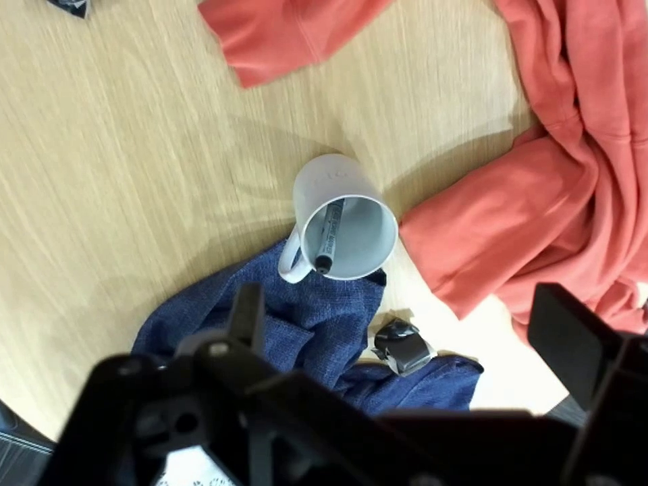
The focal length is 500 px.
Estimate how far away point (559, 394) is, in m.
0.76
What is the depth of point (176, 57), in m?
0.47
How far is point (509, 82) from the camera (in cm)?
50.8
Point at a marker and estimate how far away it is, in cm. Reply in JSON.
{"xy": [331, 233], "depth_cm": 46.7}
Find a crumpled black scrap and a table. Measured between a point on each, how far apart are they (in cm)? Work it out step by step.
Crumpled black scrap: pixel (405, 347), depth ≈ 61.9 cm
Table: pixel (34, 169), depth ≈ 50.8 cm
Difference in the image plane ≈ 45.3 cm
Depth difference = 61.9 - 50.8 = 11.1 cm
Distance = √(difference in the image plane² + depth difference²) = √(45.3² + 11.1²) = 46.6 cm
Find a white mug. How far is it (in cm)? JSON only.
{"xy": [331, 177], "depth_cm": 46.0}
